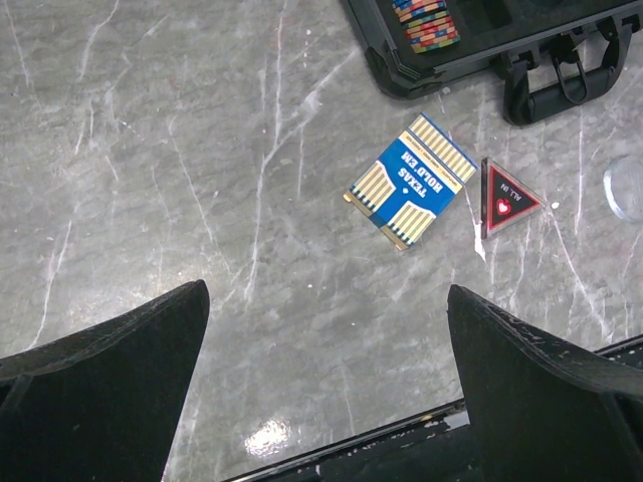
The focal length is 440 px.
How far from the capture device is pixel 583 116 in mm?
398

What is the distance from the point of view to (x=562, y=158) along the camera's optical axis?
1.273 feet

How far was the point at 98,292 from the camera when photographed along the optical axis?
308mm

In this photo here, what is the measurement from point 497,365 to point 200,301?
0.309ft

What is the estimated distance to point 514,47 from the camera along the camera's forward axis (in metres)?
0.332

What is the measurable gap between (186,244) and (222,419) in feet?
0.420

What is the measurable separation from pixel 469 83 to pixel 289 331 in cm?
26.7

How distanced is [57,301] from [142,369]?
0.793ft

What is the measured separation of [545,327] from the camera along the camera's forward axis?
1.190 ft

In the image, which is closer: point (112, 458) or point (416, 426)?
point (112, 458)

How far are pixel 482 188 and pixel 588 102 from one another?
0.495 feet

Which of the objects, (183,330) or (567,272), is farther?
(567,272)

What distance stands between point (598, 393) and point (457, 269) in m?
0.305

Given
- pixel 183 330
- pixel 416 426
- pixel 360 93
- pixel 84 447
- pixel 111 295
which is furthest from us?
pixel 360 93

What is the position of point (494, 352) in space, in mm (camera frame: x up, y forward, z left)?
(-27, 101, -42)

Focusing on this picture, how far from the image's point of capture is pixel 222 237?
32.7cm

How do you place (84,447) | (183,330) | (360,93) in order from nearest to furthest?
(84,447), (183,330), (360,93)

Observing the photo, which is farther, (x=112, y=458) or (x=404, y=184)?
(x=404, y=184)

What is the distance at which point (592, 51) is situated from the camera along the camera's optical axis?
397 millimetres

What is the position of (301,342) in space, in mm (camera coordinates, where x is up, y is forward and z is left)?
(-77, 327, 14)

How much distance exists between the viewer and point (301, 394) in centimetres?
32.2

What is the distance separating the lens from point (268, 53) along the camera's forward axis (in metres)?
0.353

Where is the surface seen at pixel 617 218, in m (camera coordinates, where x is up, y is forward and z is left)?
(0.021, 0.390, -0.278)
